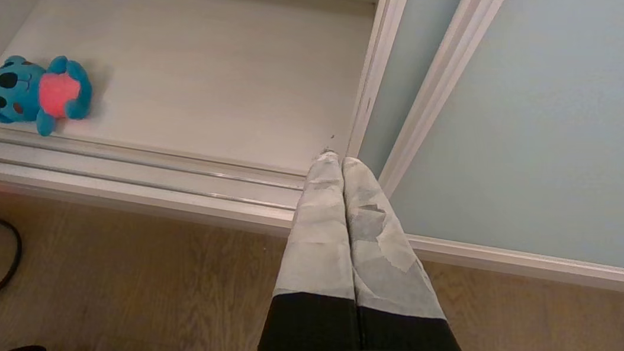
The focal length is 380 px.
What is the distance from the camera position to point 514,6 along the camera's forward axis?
27.8cm

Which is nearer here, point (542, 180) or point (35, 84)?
point (542, 180)

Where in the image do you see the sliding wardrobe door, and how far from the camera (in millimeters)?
[544,122], 385 millimeters

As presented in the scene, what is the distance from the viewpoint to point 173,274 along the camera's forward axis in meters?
0.705

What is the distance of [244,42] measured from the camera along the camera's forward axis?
33.83 inches

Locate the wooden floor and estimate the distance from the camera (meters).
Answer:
[130, 281], 0.691 meters

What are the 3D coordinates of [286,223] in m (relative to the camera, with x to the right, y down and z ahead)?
(-0.047, 0.087, 0.692)

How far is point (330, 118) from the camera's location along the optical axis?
0.784 m

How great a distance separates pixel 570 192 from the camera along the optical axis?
498mm

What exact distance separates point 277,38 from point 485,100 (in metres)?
0.614

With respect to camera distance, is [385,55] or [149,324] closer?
[385,55]

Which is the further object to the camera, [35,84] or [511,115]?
[35,84]

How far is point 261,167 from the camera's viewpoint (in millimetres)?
728

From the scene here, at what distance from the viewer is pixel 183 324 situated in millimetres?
666

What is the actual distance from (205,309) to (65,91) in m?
0.478

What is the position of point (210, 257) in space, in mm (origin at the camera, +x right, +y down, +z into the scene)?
(-195, 158, 725)

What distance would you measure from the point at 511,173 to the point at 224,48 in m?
0.641

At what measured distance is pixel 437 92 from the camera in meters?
0.357

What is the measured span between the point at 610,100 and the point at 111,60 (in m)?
0.858
